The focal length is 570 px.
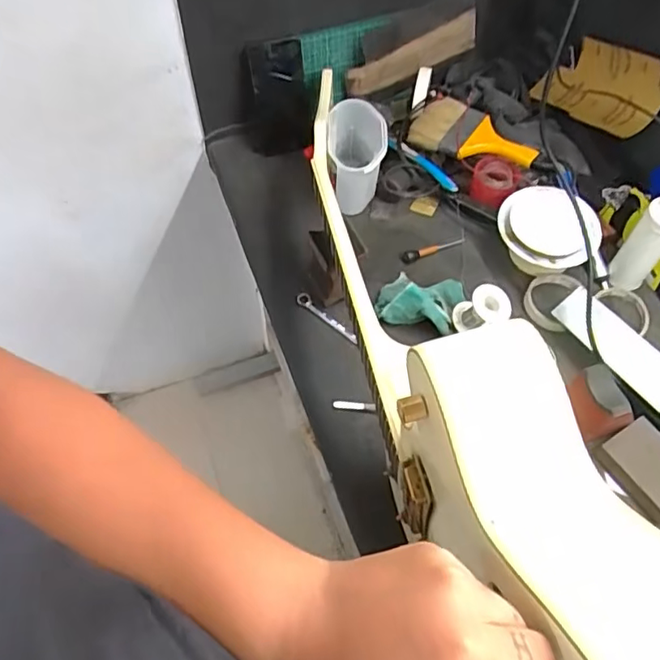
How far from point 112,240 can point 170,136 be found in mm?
286

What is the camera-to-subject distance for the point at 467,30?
91.3cm

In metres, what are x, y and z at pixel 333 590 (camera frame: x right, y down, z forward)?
(0.002, 0.135, 0.298)

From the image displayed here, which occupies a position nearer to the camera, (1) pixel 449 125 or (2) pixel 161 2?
(2) pixel 161 2

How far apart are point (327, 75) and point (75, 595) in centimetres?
76.4

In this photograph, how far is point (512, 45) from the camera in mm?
943

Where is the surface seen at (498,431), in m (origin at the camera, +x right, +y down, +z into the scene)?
(0.112, 0.068, 0.383)

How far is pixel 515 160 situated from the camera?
86.9cm

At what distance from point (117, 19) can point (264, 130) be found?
246mm

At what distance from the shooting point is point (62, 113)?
91.6 cm

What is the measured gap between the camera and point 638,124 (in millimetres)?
813

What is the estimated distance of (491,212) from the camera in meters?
0.846

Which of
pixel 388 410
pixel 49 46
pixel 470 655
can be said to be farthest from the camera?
pixel 49 46

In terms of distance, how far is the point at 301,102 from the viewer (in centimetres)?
93.0

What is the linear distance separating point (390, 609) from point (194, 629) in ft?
0.320

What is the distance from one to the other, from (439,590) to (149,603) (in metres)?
0.140

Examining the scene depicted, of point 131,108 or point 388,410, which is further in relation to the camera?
point 131,108

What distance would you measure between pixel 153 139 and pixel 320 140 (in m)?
0.333

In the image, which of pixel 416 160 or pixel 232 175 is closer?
pixel 416 160

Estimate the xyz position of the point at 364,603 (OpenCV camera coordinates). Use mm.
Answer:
(17, 134, 280)

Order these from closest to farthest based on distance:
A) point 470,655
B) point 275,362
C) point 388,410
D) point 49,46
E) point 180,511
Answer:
1. point 470,655
2. point 180,511
3. point 388,410
4. point 49,46
5. point 275,362

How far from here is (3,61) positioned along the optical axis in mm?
807

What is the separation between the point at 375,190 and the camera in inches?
32.51
